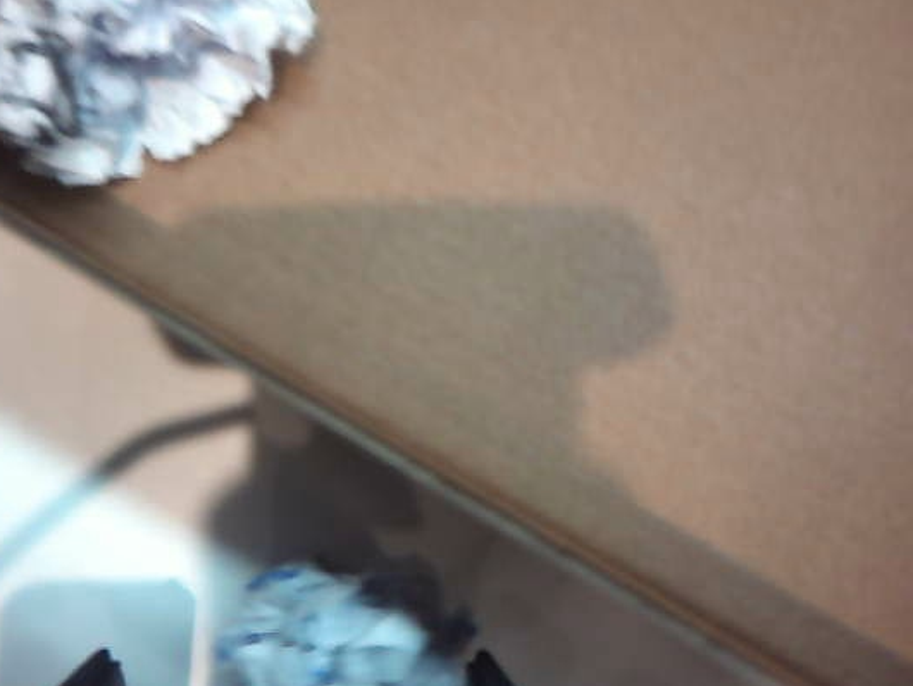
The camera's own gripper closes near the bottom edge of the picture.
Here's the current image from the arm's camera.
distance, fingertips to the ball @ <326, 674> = 0.3 inches
